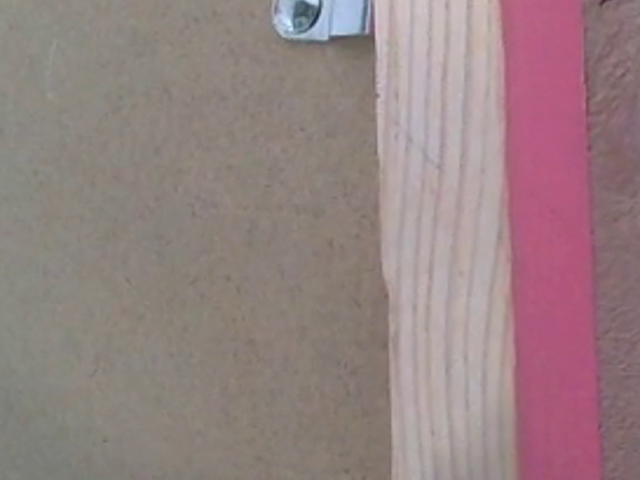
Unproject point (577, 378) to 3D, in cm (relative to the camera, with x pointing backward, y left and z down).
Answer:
(-9.0, -2.6, 1.4)

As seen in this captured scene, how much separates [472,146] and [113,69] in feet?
0.257

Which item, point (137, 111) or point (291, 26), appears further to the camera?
point (137, 111)

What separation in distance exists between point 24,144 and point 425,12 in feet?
0.304

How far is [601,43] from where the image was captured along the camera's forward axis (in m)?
0.097

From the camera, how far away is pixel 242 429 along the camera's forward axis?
0.128m

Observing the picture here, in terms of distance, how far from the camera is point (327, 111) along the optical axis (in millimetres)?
118

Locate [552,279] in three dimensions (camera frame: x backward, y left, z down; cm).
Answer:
(-8.6, -2.2, 0.4)

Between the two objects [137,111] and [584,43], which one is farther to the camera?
[137,111]

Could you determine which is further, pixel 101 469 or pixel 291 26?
pixel 101 469

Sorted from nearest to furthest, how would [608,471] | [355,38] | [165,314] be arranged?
[608,471]
[355,38]
[165,314]

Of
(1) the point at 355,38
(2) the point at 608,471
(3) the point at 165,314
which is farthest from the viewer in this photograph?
(3) the point at 165,314

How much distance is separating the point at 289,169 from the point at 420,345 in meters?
0.044

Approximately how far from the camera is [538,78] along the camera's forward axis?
0.087 metres

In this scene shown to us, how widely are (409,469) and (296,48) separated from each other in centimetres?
6.0

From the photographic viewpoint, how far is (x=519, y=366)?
0.079 m

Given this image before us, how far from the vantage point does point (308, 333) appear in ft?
0.396

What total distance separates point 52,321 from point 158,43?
0.049 metres

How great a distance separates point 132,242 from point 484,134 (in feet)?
0.246

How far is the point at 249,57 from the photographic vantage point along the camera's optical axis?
12.7 cm

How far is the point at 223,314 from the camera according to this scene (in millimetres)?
130

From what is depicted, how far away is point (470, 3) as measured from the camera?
83mm

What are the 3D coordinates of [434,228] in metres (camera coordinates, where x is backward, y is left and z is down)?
(-0.084, -0.011, -0.001)
